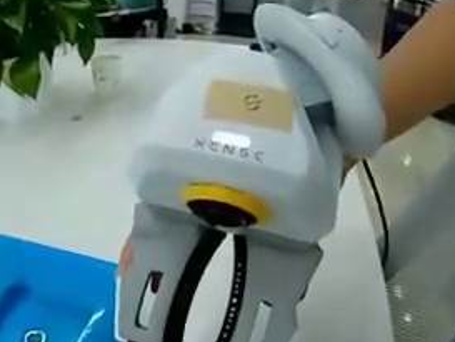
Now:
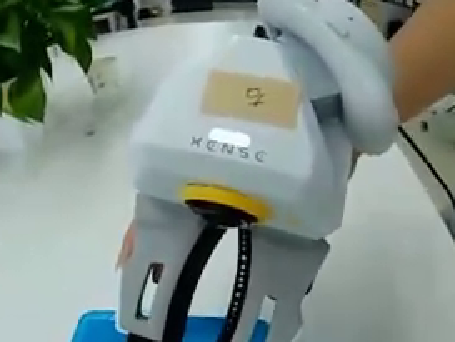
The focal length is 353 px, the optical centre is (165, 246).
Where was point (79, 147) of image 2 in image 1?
[64, 128]
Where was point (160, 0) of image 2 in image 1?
[206, 19]
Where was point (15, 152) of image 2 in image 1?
[10, 123]
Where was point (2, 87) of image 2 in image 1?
[5, 62]
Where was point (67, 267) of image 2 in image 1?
[11, 216]
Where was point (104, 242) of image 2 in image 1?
[47, 203]
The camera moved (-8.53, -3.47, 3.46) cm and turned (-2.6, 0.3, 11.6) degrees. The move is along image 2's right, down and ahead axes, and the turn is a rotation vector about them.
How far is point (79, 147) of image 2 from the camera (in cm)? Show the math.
Same point in image 1: (64, 128)
Lens distortion: too large to triangulate
Depth: about 53.0 cm
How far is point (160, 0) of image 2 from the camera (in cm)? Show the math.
Same point in image 1: (206, 19)
Lens distortion: too large to triangulate
Depth: about 533.8 cm
